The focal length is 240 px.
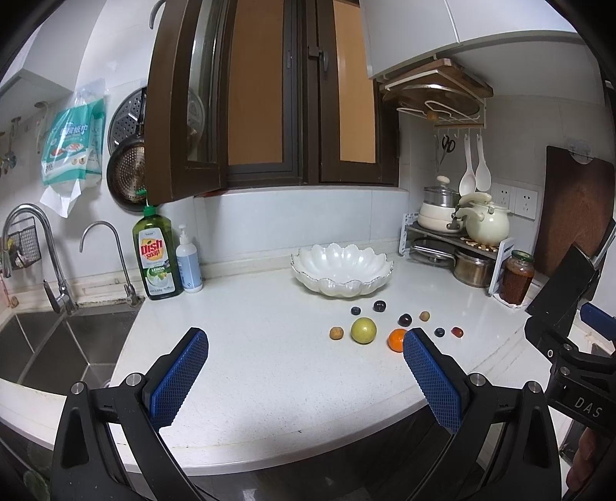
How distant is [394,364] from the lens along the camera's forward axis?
36.2 centimetres

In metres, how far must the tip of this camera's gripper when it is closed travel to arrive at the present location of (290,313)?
0.402

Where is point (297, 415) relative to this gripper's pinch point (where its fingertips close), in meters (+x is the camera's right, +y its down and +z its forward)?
(-0.011, 0.177, 0.147)

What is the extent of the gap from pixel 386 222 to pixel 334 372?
65.7cm

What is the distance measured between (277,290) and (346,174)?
48.9 centimetres

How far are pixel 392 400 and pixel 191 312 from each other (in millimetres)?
469

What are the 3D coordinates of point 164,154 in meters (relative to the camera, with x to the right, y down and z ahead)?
(-0.242, -0.183, 0.321)

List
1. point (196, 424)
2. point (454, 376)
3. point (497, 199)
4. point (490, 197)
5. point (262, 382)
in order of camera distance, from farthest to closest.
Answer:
1. point (497, 199)
2. point (490, 197)
3. point (262, 382)
4. point (196, 424)
5. point (454, 376)

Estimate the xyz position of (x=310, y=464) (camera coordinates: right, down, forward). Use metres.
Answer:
(0.007, 0.279, 0.237)

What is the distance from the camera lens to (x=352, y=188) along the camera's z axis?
775 mm

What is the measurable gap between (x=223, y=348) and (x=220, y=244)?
0.368m

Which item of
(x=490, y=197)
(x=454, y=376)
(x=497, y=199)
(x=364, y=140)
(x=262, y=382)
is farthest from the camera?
(x=364, y=140)

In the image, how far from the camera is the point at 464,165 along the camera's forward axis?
0.629 metres

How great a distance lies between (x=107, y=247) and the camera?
1.790ft

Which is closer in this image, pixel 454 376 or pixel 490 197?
pixel 454 376

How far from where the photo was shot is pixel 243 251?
2.356ft

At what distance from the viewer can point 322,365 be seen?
14.71 inches

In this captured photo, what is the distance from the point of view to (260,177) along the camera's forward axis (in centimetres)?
79.1

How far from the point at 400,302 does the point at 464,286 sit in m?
0.270

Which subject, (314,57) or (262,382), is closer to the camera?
(262,382)

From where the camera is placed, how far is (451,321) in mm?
462

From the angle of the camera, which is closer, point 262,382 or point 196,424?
point 196,424

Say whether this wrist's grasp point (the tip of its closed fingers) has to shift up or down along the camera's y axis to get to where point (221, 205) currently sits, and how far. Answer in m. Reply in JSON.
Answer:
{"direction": "up", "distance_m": 0.199}

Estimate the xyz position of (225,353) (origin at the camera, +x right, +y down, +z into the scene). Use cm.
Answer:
(-14.7, 16.8, 39.2)

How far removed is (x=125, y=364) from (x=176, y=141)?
0.426 meters

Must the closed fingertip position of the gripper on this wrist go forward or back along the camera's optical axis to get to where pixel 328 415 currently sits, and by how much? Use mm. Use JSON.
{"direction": "forward", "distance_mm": 145}

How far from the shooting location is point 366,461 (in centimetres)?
27.0
